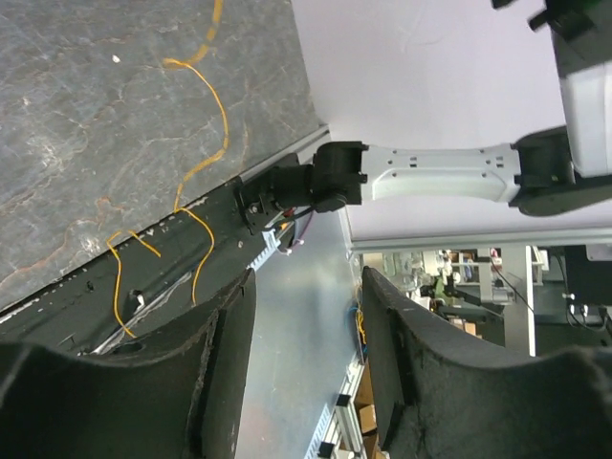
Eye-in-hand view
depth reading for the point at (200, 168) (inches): 17
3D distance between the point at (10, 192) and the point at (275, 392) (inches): 17
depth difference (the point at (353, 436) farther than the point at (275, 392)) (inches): 9
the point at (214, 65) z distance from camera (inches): 18
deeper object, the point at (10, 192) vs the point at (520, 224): point at (520, 224)
